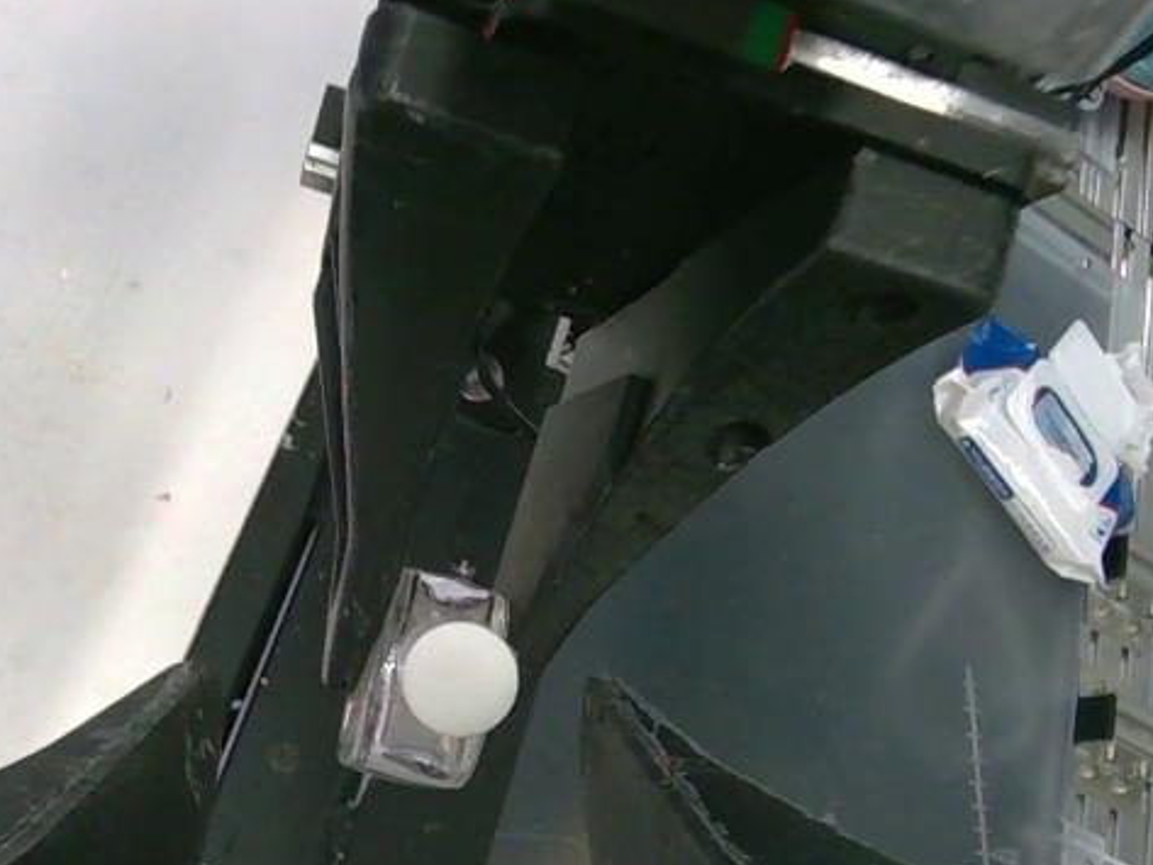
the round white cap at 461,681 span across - 1.6 centimetres
